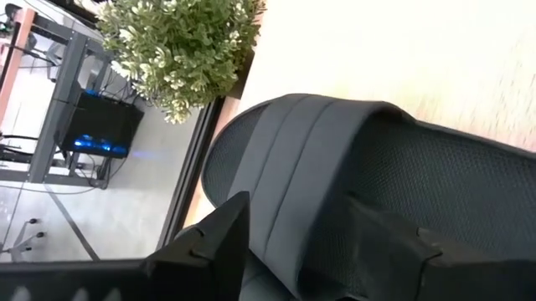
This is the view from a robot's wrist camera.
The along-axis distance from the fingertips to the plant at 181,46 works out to 193 millimeters.
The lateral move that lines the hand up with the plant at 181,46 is 100 millimeters to the left.
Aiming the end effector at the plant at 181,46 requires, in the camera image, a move up.
